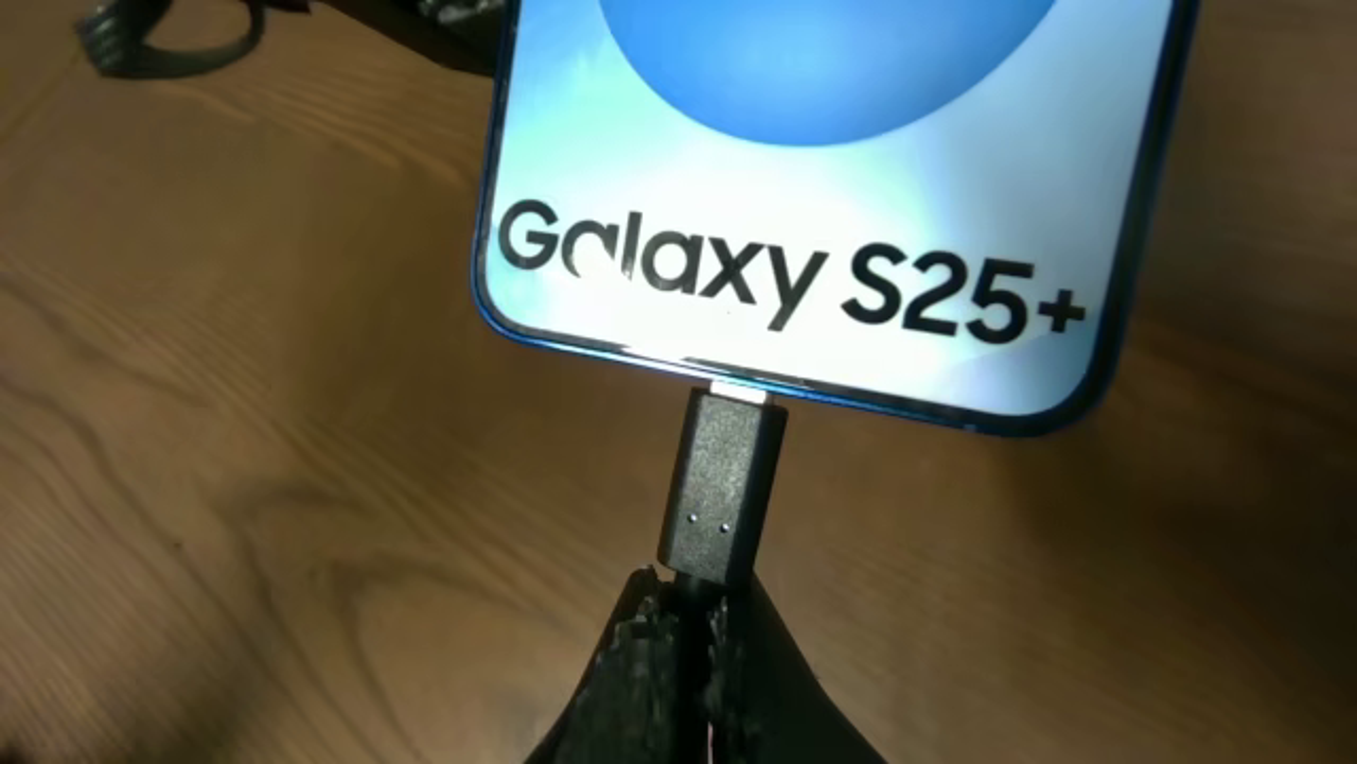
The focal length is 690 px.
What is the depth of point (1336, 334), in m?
0.248
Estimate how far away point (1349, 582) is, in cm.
21.9
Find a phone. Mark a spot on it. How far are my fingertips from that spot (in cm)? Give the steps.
Where the fingertips would meet: pixel (670, 632), depth ≈ 9.5 cm
Phone: pixel (817, 189), depth ≈ 7.8 cm
Forward = object depth - fingertip depth = 7.8 - 9.5 = -1.7 cm
Right of the fingertips ≈ 1.7 cm
Down from the fingertips ≈ -5.6 cm
Distance = √(forward² + right² + down²) = √((-1.7)² + 1.7² + (-5.6)²) = 6.1 cm
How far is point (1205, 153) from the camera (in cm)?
28.7
